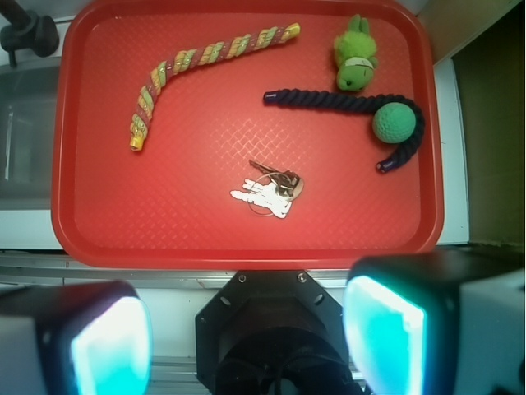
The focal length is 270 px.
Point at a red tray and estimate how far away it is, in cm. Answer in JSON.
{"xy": [75, 205], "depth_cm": 28.3}
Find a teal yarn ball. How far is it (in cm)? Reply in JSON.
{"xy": [394, 121], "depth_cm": 26.1}
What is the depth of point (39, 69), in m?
0.292
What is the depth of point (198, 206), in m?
0.286
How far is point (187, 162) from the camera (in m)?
0.288
